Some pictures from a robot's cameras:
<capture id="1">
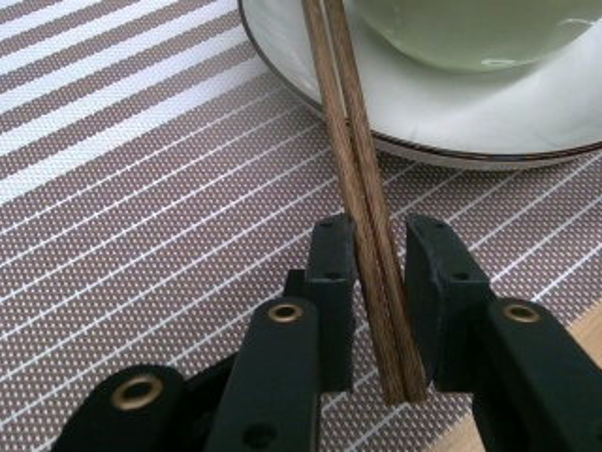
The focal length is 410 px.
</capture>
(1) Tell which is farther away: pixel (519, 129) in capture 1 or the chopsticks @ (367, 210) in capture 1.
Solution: pixel (519, 129) in capture 1
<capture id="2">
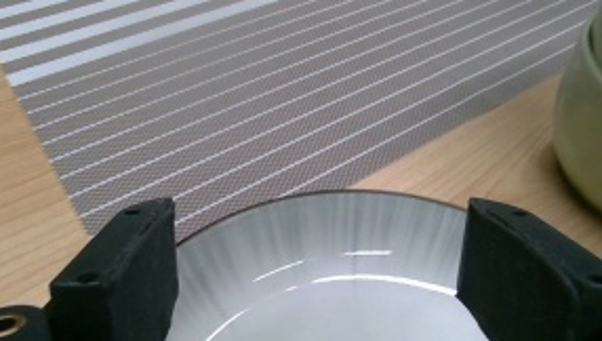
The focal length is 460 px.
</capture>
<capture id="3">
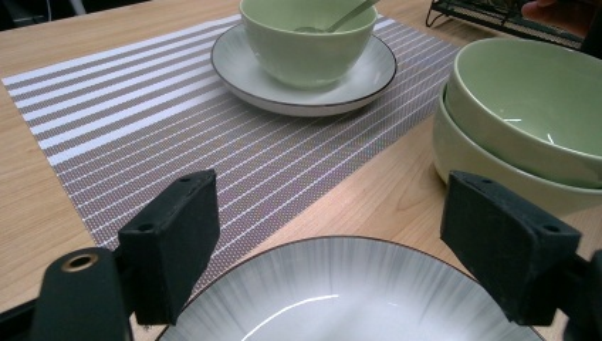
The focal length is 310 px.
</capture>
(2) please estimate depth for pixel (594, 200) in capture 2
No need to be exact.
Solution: 25 cm
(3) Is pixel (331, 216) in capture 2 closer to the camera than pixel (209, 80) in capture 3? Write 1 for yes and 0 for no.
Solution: 1
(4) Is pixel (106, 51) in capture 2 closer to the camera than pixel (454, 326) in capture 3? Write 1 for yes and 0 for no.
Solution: 0
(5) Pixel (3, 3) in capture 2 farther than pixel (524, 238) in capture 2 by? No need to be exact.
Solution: 23 cm
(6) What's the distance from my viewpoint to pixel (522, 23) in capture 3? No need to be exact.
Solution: 48 cm
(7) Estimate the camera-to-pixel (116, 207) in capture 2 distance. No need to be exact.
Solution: 22 cm
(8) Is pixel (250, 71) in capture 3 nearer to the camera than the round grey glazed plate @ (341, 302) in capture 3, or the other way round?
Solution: the round grey glazed plate @ (341, 302) in capture 3
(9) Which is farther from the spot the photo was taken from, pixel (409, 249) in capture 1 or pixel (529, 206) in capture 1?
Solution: pixel (529, 206) in capture 1
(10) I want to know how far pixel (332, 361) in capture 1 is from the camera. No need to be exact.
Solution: 8 cm
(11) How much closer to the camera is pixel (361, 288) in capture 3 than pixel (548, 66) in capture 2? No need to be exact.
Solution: 18 cm
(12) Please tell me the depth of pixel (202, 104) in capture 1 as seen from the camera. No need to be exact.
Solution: 19 cm
